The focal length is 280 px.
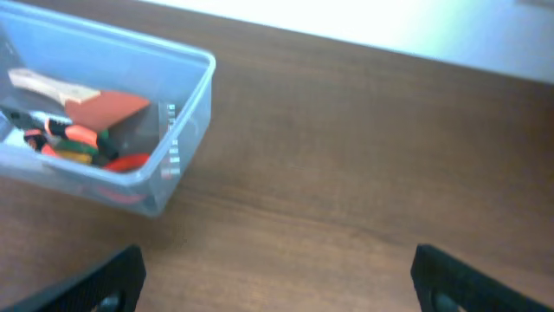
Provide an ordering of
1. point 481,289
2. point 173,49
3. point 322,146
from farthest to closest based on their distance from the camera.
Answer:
1. point 322,146
2. point 173,49
3. point 481,289

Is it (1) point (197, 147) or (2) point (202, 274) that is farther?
(1) point (197, 147)

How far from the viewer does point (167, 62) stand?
1.139 ft

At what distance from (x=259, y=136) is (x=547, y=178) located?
17.23 inches

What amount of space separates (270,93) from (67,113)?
0.907 feet

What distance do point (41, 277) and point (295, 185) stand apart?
10.70 inches

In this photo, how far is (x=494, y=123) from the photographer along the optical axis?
1.581 feet

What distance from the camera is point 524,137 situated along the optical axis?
18.54 inches

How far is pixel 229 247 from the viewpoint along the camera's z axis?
0.978ft

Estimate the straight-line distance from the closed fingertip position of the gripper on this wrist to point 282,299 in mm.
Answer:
209

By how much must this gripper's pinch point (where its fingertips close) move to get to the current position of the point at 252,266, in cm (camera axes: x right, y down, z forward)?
(-2.3, 8.0, 19.5)

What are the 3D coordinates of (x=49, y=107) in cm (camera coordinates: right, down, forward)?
(-30.7, -6.5, 37.9)

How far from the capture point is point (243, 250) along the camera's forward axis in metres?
0.297

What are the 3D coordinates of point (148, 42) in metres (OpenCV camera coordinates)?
(-0.153, -0.136, 0.338)

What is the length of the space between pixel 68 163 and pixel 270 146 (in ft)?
0.754

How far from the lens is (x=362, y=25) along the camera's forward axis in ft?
1.840

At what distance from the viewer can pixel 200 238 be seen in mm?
299

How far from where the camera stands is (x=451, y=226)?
347mm

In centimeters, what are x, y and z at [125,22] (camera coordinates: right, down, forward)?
(-28.0, -25.1, 52.6)

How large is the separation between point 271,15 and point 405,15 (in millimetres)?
261

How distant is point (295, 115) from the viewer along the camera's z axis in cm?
43.1

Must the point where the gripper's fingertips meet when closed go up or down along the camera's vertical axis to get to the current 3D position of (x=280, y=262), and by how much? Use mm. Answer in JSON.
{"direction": "down", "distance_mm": 78}

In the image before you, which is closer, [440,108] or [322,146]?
[322,146]

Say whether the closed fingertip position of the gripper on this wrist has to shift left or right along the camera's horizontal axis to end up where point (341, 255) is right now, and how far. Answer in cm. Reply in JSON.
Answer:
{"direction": "right", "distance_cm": 7.4}

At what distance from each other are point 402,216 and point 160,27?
52.6 cm

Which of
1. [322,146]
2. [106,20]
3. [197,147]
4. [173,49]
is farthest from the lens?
[106,20]

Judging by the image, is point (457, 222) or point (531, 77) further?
point (531, 77)
